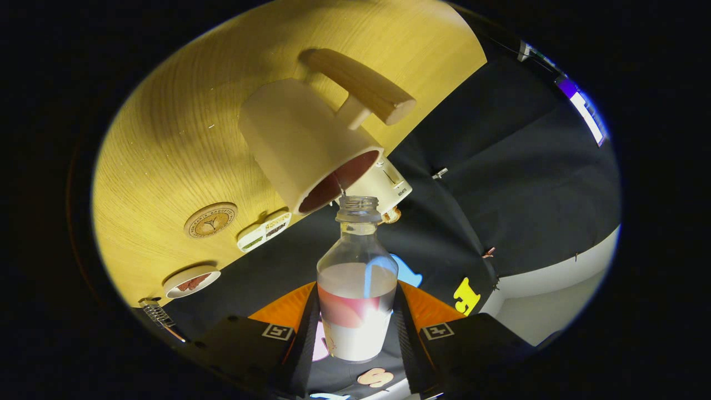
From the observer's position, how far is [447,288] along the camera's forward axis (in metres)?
0.884

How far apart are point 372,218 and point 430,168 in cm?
120.0

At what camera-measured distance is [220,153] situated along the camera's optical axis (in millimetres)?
133

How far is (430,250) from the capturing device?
37.10 inches

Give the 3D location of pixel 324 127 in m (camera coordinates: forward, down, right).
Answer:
(0.095, -0.053, -0.021)

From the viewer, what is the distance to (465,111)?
0.780m

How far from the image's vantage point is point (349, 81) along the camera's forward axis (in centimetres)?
7.8

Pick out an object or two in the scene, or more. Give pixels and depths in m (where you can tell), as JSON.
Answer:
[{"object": "tabletop", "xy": [183, 127]}, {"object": "bottle", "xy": [356, 278], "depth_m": 0.104}, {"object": "cup", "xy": [311, 148], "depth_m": 0.090}, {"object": "wooden bar handle", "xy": [360, 84], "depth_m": 0.076}]

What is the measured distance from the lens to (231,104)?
0.096m

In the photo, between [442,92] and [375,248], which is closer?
[375,248]

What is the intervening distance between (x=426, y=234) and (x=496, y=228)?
634mm

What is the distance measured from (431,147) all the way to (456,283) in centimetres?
100.8

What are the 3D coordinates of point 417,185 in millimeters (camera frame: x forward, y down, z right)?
(1094, -157, 352)

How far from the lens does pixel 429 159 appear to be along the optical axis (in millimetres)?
1134

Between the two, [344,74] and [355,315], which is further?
[355,315]

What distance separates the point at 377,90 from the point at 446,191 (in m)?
1.270

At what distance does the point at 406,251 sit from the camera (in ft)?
2.869
